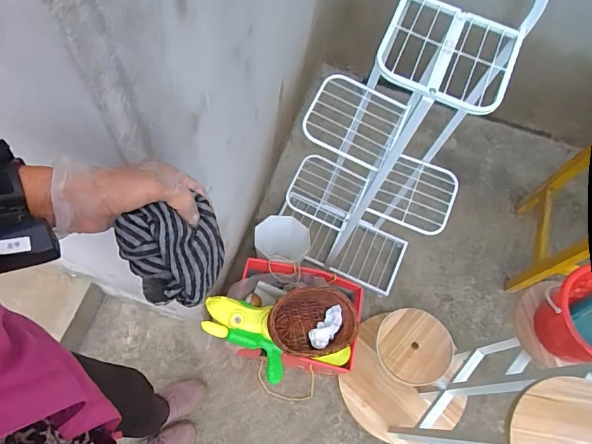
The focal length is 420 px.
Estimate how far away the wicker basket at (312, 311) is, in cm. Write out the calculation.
Edges: (267, 322), (358, 322)
Real span: about 24.2 cm
Apparent span = 358 - 267 = 91 px
Distance = focal length * real span / apparent span = 420 * 24.2 / 91 = 111.7 cm
